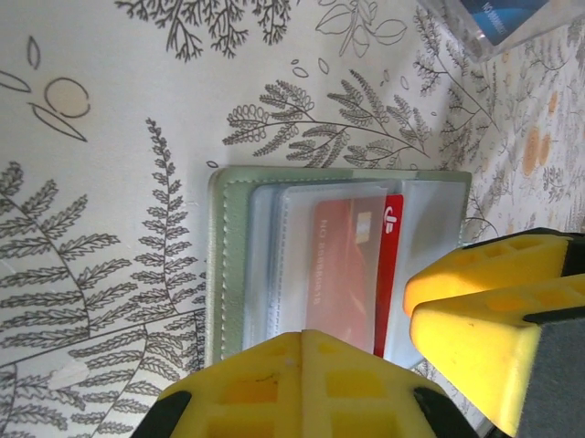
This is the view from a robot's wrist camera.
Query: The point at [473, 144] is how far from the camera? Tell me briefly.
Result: Estimated at 20.0 cm.
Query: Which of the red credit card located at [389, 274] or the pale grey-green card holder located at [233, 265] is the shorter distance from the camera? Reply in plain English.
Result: The pale grey-green card holder, by the look of it.
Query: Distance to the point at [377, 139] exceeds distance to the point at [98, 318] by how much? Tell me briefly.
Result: About 5.8 cm further away.
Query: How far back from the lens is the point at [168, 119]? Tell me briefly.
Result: Depth: 8.1 cm.
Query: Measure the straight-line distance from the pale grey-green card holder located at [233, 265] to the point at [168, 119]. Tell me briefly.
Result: roughly 3.9 cm
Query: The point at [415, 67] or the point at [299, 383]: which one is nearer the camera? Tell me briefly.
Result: The point at [299, 383], it seems.
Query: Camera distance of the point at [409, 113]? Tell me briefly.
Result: Maybe 14.9 cm.
